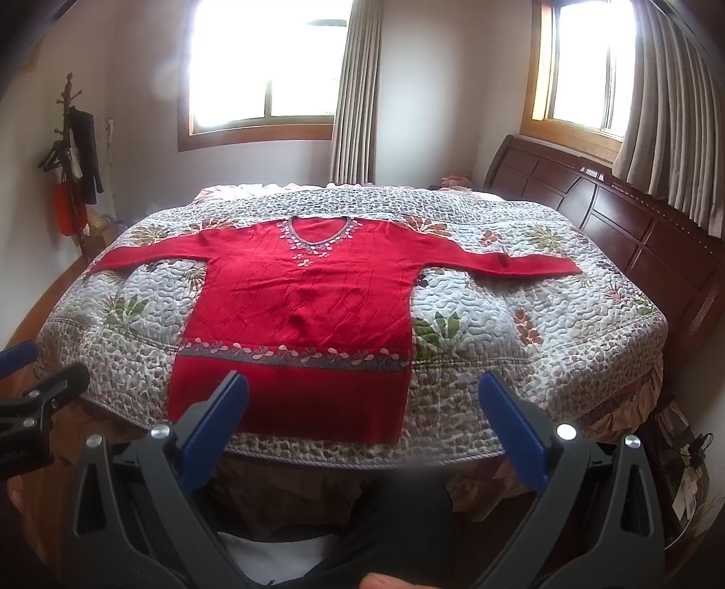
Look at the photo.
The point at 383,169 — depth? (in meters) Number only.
2.13
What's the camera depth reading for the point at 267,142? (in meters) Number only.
1.97
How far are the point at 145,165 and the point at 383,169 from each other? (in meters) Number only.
2.25
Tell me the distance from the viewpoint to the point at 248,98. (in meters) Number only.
1.78
